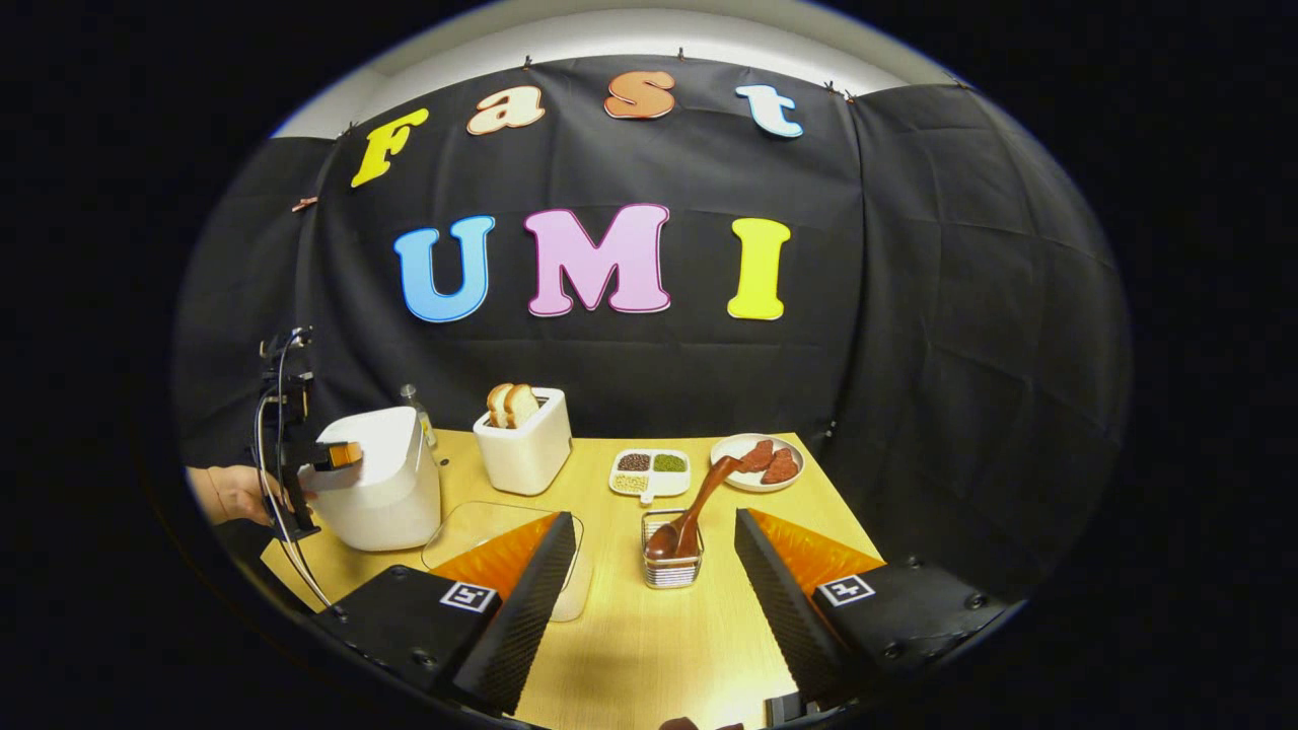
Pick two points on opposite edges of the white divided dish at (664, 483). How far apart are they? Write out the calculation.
Actual size ≈ 15.7 cm
Opposite edges: (608, 477), (690, 477)
Apparent size = 690 − 608 = 82 px
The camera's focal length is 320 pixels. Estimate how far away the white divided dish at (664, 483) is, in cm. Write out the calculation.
Depth = focal length × actual size / apparent size = 320 × 15.7 / 82 = 61.3 cm
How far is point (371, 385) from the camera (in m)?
0.70
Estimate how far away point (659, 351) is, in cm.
81.5
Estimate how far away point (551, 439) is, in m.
0.60
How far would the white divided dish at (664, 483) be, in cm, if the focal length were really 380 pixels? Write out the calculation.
Depth = focal length × actual size / apparent size = 380 × 15.7 / 82 = 72.8 cm
